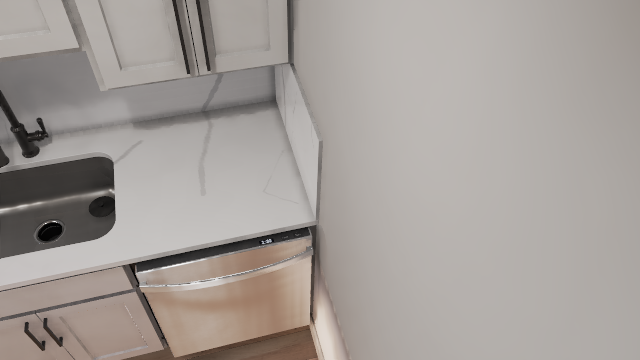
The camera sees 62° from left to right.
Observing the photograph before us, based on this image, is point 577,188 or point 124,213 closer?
point 577,188

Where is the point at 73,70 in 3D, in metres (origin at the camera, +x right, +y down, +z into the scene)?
(-0.865, -0.384, 1.872)

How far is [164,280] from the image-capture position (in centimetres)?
180.2

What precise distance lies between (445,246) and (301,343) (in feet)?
6.010

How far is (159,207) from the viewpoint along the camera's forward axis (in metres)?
1.853

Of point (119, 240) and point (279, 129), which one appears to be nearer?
point (119, 240)

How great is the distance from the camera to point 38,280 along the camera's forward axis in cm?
167.7

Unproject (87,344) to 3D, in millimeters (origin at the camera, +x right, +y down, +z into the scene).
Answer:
(-913, 646, 2096)

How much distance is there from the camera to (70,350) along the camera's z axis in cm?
207.7

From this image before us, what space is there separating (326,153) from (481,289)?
854 mm

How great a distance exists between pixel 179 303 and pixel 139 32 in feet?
3.182

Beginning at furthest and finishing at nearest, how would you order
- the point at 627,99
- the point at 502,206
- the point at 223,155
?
1. the point at 223,155
2. the point at 502,206
3. the point at 627,99

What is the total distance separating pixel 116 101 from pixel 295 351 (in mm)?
1355

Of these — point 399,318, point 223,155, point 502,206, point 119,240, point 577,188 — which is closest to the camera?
point 577,188

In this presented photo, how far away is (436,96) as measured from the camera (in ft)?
2.462

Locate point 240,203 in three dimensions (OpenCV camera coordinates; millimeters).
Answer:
(-279, 83, 1875)

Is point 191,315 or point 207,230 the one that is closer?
point 207,230

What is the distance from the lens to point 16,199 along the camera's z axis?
2078 mm

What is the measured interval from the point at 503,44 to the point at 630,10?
0.570 feet

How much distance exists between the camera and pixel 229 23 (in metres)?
1.561

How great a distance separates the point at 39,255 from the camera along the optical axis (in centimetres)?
171.8

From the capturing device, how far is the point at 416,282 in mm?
980

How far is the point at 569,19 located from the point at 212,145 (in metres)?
1.706
